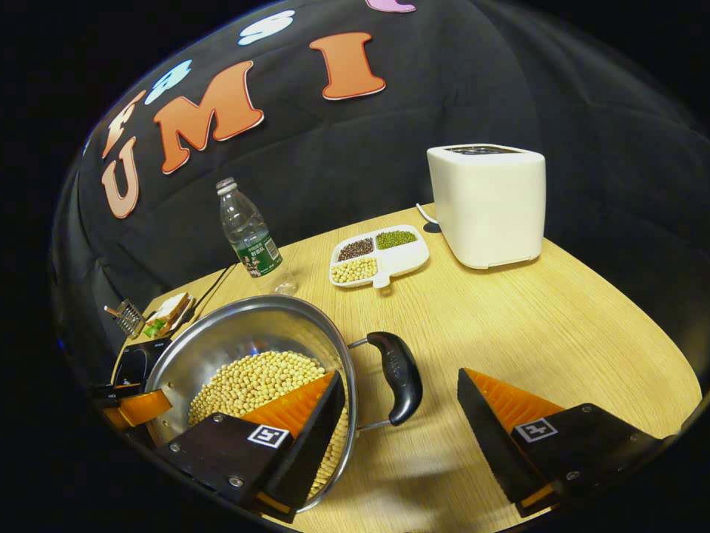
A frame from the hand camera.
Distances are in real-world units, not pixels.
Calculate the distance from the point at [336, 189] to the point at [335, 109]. approx 237 mm
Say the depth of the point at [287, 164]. Roughly 523 mm from the viewpoint.
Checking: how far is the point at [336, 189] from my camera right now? Around 567 mm.
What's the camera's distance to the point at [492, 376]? Depth: 146 mm.
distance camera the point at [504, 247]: The depth is 225 mm.
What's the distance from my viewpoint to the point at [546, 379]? Depth: 118 mm.
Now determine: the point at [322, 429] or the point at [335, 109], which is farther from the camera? the point at [335, 109]
